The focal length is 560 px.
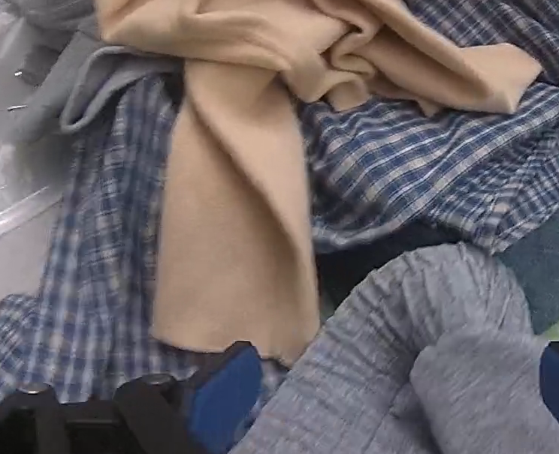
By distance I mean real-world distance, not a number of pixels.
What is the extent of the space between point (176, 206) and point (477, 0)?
192mm

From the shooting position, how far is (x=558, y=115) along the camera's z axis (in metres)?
0.245

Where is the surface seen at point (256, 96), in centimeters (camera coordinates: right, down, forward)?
(-1.1, -5.6, 23.6)

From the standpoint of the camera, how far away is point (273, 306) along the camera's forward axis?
23.6 cm

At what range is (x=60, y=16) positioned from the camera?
323 mm

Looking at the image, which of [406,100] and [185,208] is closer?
[185,208]

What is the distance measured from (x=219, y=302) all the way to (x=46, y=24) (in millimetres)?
227

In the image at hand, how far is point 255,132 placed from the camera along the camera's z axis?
0.224 m

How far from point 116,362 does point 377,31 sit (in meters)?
0.187

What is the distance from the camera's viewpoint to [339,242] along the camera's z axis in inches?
9.18

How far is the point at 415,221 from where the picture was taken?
0.729 ft

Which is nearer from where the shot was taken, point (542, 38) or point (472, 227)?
point (472, 227)

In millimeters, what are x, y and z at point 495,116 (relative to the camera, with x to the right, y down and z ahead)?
(101, -53, 247)

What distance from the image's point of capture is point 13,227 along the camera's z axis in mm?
316

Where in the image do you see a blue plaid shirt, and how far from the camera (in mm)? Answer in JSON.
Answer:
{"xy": [477, 139], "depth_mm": 232}

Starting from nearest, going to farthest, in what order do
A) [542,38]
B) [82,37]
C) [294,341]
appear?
1. [294,341]
2. [542,38]
3. [82,37]

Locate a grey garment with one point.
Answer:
(438,350)

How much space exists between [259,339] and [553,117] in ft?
0.570

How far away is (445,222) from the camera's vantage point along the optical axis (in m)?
0.216
